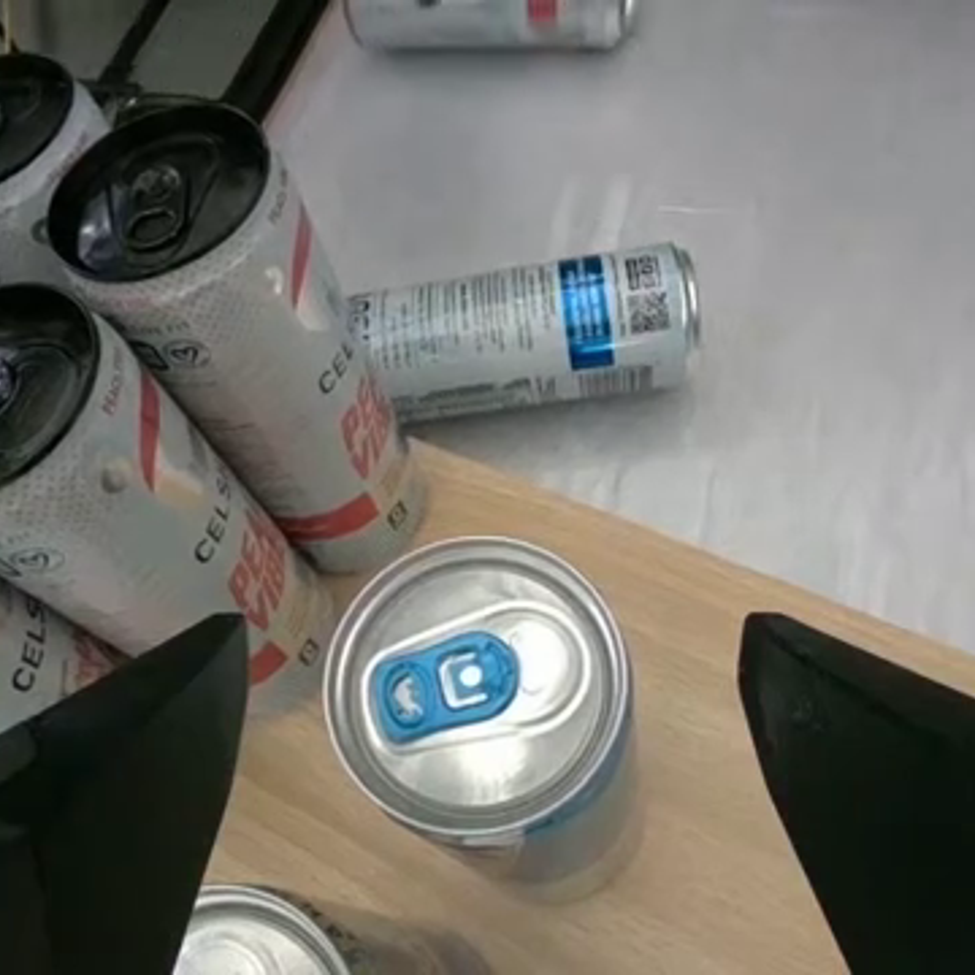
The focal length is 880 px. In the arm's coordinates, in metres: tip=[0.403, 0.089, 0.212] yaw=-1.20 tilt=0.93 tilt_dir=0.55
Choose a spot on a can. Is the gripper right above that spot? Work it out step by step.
Can: pixel (185, 242)
Where the gripper would land: (522, 735)
Gap right in the image ≈ -0.062 m
Gap up in the image ≈ 0.105 m
Image right, in the arm's axes = (cos(yaw), sin(yaw)) = (cos(-1.20), sin(-1.20)) = (0.362, -0.932)
Image up, in the arm's axes = (-sin(yaw), cos(yaw)) = (0.932, 0.362)
Move = gap right * image right + gap up * image up = -0.062 * (0.362, -0.932) + 0.105 * (0.932, 0.362) = (0.075, 0.096) m
New position = tip + move = (0.403, 0.089) + (0.075, 0.096) = (0.478, 0.185) m
Length of the move = sqrt(0.075^2 + 0.096^2) = 0.122 m
Lined up (within 0.02 m)? 0.122 >= 0.02, so no
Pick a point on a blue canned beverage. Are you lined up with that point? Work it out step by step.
Blue canned beverage: pixel (480, 675)
Where the gripper would land: (522, 735)
Gap right in the image ≈ -0.006 m
Gap up in the image ≈ 0.011 m
Image right, in the arm's axes = (cos(yaw), sin(yaw)) = (cos(-1.20), sin(-1.20)) = (0.362, -0.932)
Image up, in the arm's axes = (-sin(yaw), cos(yaw)) = (0.932, 0.362)
Move = gap right * image right + gap up * image up = -0.006 * (0.362, -0.932) + 0.011 * (0.932, 0.362) = (0.008, 0.010) m
New position = tip + move = (0.403, 0.089) + (0.008, 0.010) = (0.411, 0.099) m
Length of the move = sqrt(0.008^2 + 0.010^2) = 0.013 m
Lined up (within 0.02 m)? 0.013 < 0.02, so yes
